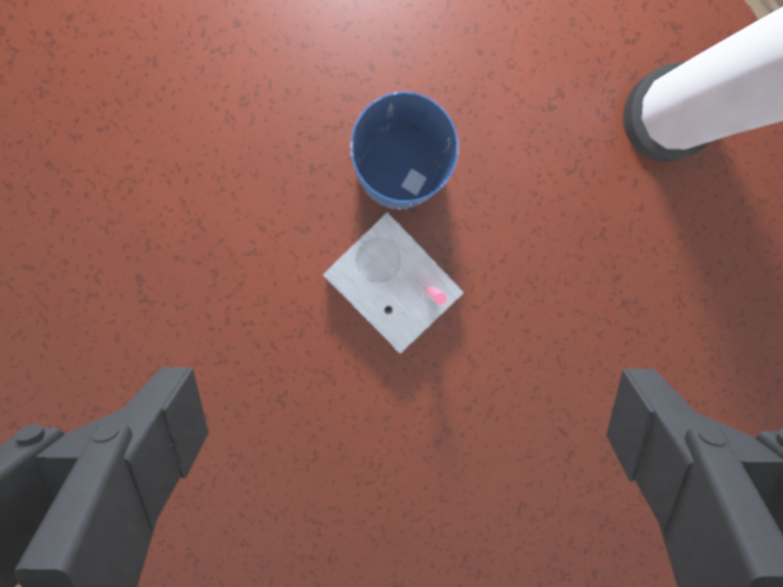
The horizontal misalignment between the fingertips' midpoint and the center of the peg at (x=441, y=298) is 45 mm.
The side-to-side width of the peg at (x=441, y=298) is 10 mm.
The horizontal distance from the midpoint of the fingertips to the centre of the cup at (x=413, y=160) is 124 mm.
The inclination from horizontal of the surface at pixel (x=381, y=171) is 0 degrees.
